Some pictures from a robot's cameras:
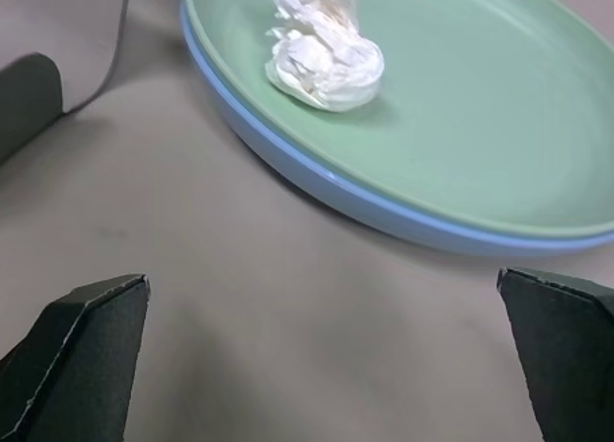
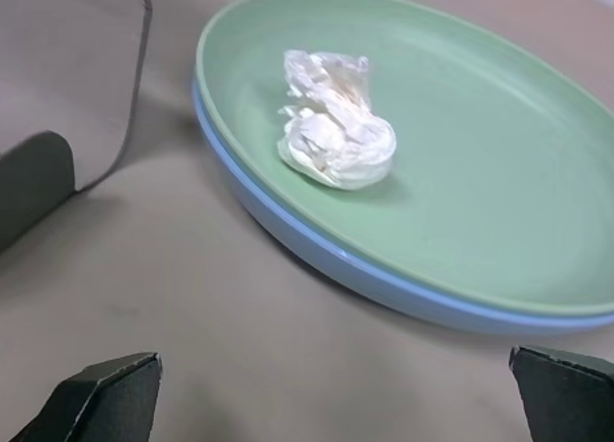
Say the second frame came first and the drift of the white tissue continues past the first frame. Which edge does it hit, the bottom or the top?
the top

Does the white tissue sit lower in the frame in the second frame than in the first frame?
yes

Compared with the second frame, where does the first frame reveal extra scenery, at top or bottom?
bottom

